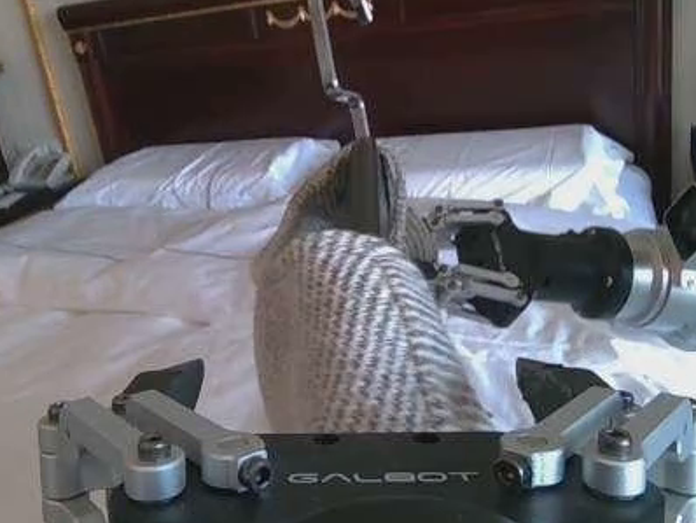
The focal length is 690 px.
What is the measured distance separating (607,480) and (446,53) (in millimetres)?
1926

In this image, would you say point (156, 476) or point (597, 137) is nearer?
point (156, 476)

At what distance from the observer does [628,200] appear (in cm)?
157.6

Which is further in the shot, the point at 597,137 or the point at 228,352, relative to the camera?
the point at 597,137

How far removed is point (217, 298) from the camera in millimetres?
1287

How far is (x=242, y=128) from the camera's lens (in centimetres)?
229.0

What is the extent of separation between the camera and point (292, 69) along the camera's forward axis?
2133mm

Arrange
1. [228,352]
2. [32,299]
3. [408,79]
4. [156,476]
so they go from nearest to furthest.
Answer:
[156,476], [228,352], [32,299], [408,79]

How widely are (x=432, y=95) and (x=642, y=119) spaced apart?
57.7cm

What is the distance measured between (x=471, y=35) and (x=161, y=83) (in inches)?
42.17

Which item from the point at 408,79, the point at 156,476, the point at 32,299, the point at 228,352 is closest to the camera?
the point at 156,476

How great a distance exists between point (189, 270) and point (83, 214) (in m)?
0.663

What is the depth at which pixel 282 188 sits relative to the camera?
1.914 metres

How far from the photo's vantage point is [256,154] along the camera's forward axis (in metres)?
2.078

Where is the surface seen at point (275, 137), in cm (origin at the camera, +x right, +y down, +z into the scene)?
(-24.0, -41.1, 225.5)

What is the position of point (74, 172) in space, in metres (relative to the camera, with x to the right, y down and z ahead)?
(-1.049, -0.342, 2.587)

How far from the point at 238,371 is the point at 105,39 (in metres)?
1.681

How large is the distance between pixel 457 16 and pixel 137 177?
1.072 meters

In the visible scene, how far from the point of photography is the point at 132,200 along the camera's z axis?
6.767ft

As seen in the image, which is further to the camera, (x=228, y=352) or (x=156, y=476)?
(x=228, y=352)

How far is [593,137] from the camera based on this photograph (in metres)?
1.786

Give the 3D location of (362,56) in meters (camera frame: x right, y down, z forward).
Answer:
(0.044, -0.615, 2.037)

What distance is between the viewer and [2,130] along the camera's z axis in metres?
2.755
